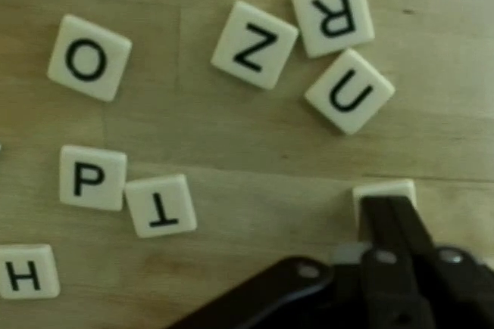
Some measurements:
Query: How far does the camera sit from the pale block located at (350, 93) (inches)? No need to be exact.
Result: ~6 in
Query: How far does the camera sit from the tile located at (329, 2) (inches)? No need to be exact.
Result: ~6 in
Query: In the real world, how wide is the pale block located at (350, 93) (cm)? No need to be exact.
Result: ~2 cm
